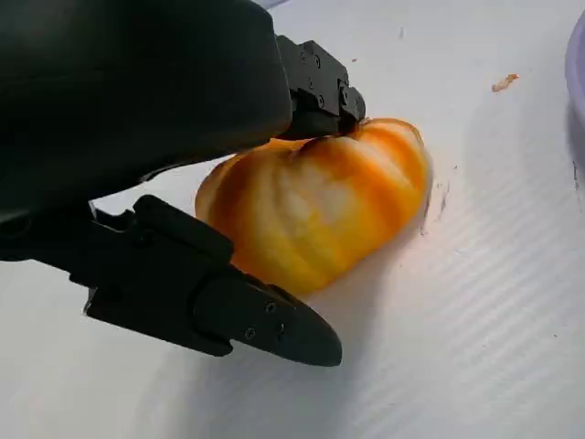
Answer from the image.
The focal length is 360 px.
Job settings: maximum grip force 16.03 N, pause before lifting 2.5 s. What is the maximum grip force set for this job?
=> The maximum grip force is 16.03 N.
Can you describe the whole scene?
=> A black gripper reaches in from the left, with its fingers around a lumpy orange-and-white object that looks like a bread roll. The object is on a white surface with a few dark marks and a small brownish speck. Part of a pale purple, rounded object shows at the right edge.
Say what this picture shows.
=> A black robot gripper is positioned around a glossy orange-and-white object resembling a bread roll on a white surface.
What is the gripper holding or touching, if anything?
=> It appears to be touching a rounded, orange-and-white object that looks like a bread roll.
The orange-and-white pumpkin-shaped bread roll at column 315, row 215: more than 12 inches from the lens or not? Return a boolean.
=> false
